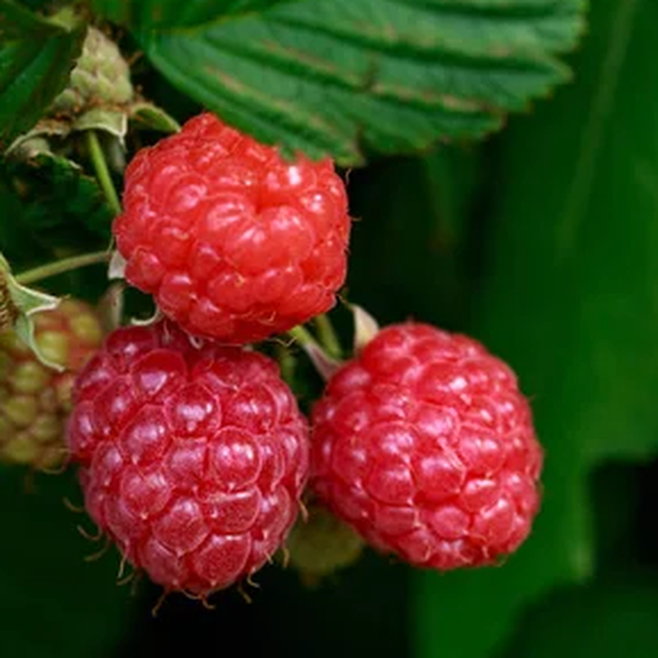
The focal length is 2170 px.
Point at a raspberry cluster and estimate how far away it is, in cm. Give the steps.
Pixel: (231, 401)
Opposite edges: (12, 315), (527, 529)
Apparent size = √((527 − 12)² + (529 − 315)²) = 558 px
True size ≈ 4.1 cm
Distance = focal length × true size / apparent size = 2170 × 4.1 / 558 = 15.9 cm
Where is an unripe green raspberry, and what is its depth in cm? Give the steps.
Pixel: (37, 385)
Opposite edges: (5, 463), (71, 301)
Apparent size = √((71 − 5)² + (463 − 301)²) = 175 px
True size ≈ 1.3 cm
Distance = focal length × true size / apparent size = 2170 × 1.3 / 175 = 16.1 cm
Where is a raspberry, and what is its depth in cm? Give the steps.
Pixel: (187, 456)
Opposite edges: (128, 329), (244, 577)
Apparent size = √((244 − 128)² + (577 − 329)²) = 274 px
True size ≈ 2.0 cm
Distance = focal length × true size / apparent size = 2170 × 2.0 / 274 = 15.8 cm
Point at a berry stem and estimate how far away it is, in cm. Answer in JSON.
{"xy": [60, 267], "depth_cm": 16.0}
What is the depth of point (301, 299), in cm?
15.2
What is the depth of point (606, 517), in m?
0.250
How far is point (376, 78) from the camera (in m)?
0.154
